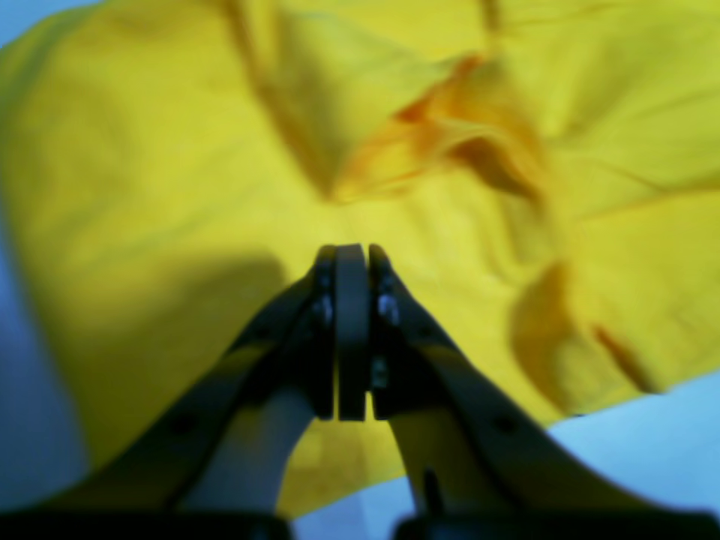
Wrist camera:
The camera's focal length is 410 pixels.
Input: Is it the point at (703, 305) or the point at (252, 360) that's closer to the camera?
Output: The point at (252, 360)
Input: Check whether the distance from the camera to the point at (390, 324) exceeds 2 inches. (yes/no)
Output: Yes
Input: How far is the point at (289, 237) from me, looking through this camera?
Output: Roughly 6.5 inches
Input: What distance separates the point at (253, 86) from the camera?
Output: Roughly 6.7 inches
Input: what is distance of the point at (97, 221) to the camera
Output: Roughly 6.3 inches
